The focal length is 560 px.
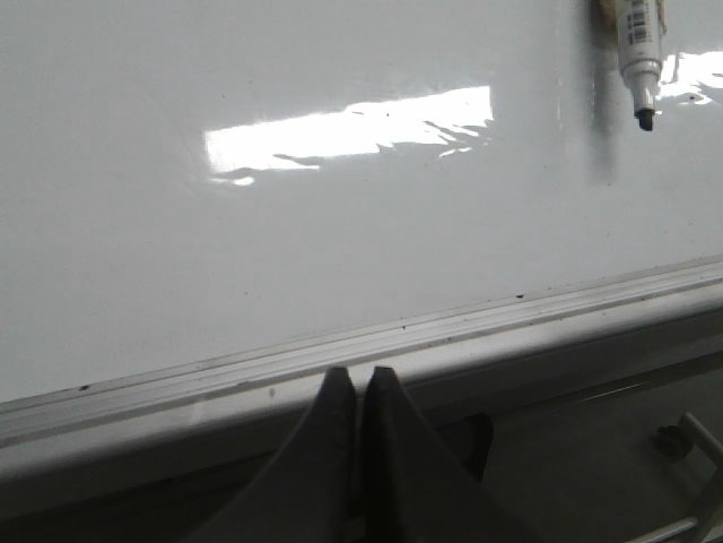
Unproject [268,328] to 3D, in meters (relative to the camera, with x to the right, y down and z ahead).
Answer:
(-0.028, 0.024, 0.168)

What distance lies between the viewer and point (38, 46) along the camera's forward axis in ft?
0.562

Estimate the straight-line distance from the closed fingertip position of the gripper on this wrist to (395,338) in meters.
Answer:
0.061

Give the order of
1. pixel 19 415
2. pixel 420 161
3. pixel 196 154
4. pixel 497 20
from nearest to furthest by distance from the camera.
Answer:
pixel 19 415 < pixel 196 154 < pixel 420 161 < pixel 497 20

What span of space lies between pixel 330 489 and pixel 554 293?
144 millimetres

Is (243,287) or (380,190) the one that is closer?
(243,287)

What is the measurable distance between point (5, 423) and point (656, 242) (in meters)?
0.220

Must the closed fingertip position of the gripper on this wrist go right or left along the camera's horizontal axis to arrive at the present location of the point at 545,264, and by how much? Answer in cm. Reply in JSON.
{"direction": "right", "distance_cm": 6.5}

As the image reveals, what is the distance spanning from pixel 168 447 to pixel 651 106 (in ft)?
0.648

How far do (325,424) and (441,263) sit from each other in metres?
0.108

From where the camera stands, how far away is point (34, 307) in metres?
0.152

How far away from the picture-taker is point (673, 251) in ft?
0.704

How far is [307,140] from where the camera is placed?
0.188m

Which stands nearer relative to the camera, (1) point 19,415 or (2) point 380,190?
(1) point 19,415

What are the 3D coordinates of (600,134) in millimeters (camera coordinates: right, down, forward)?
(94, -45, 222)

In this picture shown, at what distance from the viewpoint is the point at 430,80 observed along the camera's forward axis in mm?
207

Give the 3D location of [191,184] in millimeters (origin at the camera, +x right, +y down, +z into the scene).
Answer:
(-53, -20, 173)

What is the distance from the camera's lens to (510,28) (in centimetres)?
22.4

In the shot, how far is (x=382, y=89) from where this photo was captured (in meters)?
0.201

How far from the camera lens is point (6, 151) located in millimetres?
161

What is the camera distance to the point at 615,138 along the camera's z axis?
22.3 centimetres

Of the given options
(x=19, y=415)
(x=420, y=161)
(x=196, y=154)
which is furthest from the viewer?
(x=420, y=161)

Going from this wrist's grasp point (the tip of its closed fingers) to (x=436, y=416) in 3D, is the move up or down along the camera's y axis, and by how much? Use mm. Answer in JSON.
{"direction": "down", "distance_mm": 31}

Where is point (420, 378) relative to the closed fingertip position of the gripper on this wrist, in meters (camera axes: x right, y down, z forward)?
(0.018, 0.007, 0.055)

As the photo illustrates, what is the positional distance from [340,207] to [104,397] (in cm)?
8.8

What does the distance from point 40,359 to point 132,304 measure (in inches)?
1.03

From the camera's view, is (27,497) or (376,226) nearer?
(27,497)
